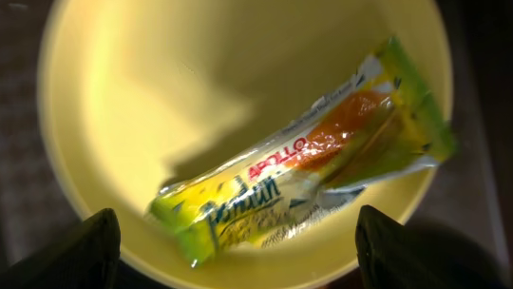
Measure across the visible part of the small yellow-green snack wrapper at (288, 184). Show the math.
Physical size ≈ 13.5 cm
Opposite edges: (184, 253), (430, 91)
Size in the image = √((430 - 184)² + (253 - 91)²) = 295 px
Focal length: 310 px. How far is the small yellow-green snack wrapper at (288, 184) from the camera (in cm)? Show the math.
Distance from the camera = focal length · physical size / size in the image = 310 · 13.5 / 295 = 14.2 cm
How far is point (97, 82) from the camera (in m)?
0.164
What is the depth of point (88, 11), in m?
0.154
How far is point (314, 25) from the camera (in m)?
0.148
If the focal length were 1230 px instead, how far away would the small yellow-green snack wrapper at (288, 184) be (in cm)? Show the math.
Distance from the camera = focal length · physical size / size in the image = 1230 · 13.5 / 295 = 56.3 cm
